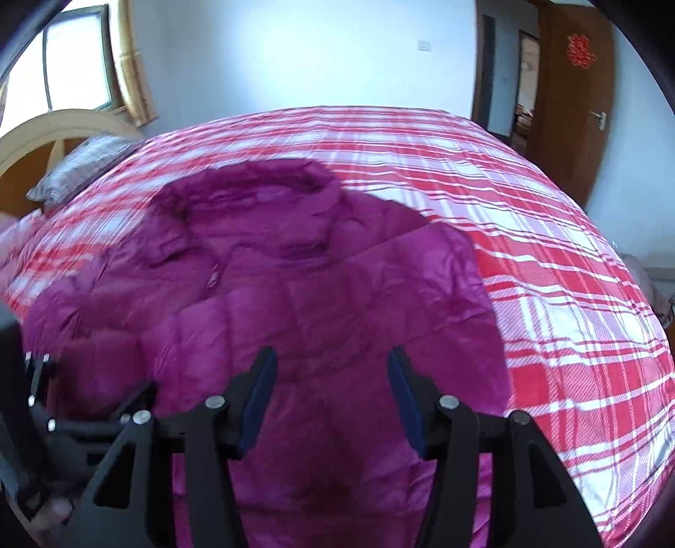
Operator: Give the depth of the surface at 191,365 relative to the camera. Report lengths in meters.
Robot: About 0.15 m.
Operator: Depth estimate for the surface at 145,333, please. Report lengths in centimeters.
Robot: Estimated at 17 cm.
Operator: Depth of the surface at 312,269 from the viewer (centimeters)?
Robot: I'd say 21 cm.
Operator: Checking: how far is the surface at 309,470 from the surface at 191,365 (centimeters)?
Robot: I get 10 cm.
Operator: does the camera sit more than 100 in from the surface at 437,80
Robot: Nope.
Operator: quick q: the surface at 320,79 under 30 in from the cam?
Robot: Nope.
